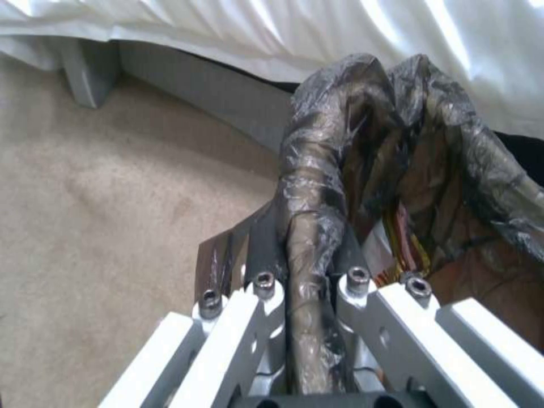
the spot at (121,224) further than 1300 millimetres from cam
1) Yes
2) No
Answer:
2
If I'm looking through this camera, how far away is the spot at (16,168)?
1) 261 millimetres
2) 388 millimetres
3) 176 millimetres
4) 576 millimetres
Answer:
4
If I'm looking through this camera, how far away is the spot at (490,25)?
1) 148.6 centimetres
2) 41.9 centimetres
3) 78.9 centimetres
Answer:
2
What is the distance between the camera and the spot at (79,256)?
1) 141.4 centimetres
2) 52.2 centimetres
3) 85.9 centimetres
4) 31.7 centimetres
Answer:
2
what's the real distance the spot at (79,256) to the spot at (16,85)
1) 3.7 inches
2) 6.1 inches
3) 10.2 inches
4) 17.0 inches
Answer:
4
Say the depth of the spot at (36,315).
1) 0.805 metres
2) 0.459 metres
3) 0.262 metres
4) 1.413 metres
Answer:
2
